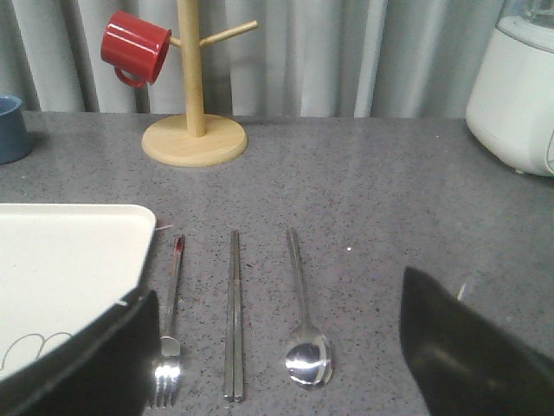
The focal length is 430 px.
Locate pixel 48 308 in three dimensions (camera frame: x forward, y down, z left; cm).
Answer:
(36.1, 9.3, 18.9)

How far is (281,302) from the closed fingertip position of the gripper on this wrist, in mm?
271

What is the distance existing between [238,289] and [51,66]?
1.648 ft

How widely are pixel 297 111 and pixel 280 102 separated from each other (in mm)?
33

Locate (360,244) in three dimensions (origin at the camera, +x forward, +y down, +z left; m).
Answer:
(0.448, 0.049, -0.090)

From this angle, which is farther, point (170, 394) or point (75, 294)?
point (75, 294)

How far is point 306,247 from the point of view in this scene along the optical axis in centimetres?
44.2

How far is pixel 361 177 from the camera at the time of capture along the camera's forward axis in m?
0.56

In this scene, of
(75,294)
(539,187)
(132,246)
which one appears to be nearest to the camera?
(75,294)

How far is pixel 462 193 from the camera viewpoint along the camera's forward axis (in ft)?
1.76

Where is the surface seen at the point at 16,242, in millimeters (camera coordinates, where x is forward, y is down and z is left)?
(426, 44, 255)

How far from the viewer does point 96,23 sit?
0.63 meters

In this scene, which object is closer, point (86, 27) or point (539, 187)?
point (539, 187)

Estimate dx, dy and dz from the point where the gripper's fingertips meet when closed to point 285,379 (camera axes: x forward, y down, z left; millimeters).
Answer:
(203, 103, -5)

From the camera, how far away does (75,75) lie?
687mm

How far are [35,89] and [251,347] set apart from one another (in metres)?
0.57

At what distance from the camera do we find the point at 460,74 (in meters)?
0.70

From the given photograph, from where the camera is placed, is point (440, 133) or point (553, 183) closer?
point (553, 183)

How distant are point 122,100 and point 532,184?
618 millimetres

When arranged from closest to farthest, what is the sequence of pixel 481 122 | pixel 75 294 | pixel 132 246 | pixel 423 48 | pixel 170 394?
pixel 170 394 < pixel 75 294 < pixel 132 246 < pixel 481 122 < pixel 423 48

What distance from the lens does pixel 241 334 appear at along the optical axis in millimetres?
348

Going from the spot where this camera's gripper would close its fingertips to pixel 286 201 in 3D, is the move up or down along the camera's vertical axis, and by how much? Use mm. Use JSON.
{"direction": "up", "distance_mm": 28}

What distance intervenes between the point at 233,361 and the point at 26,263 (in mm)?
224

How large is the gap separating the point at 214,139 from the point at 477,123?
0.38 meters

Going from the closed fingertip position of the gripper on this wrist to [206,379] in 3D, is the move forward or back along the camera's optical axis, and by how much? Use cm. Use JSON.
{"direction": "forward", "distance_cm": 20.1}

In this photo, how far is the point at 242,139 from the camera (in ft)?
2.00

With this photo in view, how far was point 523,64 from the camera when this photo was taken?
515 millimetres
